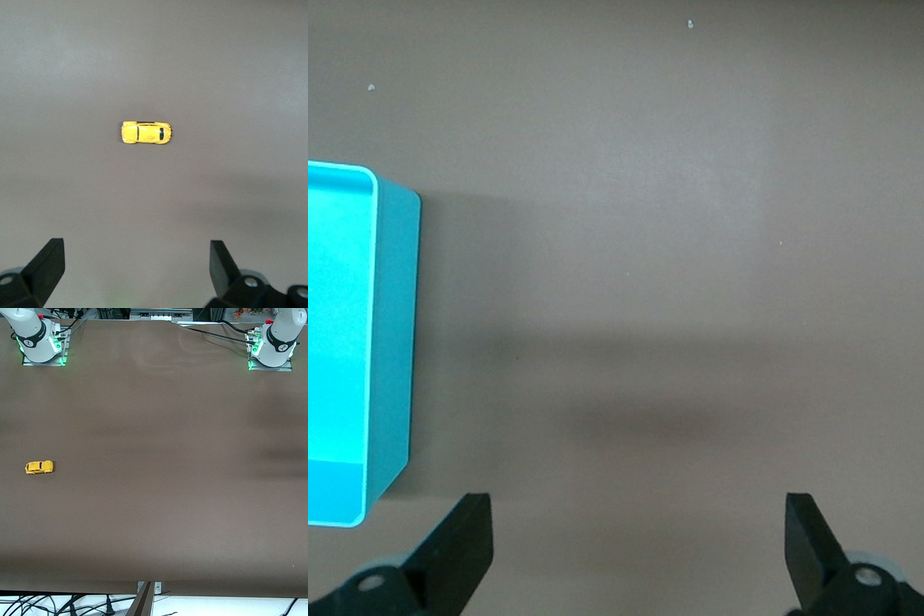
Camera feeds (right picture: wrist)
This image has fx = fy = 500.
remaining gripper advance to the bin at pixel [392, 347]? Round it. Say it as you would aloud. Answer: Thirty centimetres
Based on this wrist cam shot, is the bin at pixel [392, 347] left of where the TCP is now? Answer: Yes
